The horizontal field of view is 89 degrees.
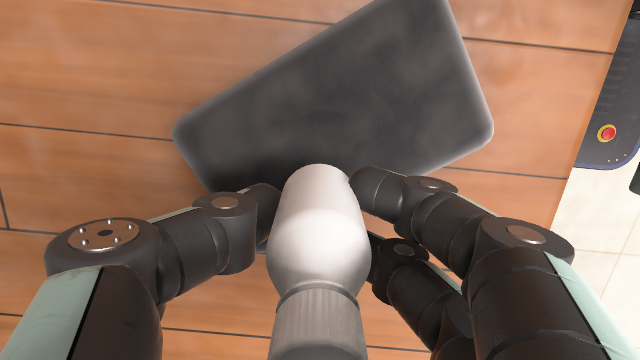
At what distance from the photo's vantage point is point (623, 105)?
2.741ft

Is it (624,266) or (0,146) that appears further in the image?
(624,266)

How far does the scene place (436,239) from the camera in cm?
10.6

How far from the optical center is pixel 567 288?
0.07m

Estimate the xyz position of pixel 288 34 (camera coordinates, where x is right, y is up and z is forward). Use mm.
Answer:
(-24, 109, 242)

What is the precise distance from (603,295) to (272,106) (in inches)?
67.51

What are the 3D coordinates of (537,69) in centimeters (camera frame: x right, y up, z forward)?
(16.6, 8.4, 24.8)

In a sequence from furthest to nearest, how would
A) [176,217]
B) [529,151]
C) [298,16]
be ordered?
1. [529,151]
2. [298,16]
3. [176,217]

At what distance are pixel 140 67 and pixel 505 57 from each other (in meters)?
0.28

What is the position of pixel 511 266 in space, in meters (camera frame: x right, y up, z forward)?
(0.044, -0.020, 0.075)

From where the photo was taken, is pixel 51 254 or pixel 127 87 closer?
pixel 51 254

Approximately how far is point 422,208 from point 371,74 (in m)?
0.13

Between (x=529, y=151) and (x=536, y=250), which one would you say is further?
(x=529, y=151)

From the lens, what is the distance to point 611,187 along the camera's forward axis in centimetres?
118.1

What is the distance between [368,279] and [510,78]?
0.21 metres

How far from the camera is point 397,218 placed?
0.13 meters

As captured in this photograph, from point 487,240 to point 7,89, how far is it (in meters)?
0.35

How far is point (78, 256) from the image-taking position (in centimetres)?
8.0

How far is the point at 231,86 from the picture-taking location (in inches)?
9.31

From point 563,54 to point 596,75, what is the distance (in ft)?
0.11

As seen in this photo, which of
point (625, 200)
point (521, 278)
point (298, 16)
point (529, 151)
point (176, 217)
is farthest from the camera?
point (625, 200)

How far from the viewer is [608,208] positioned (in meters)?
1.21

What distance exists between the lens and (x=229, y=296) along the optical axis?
1.051 ft
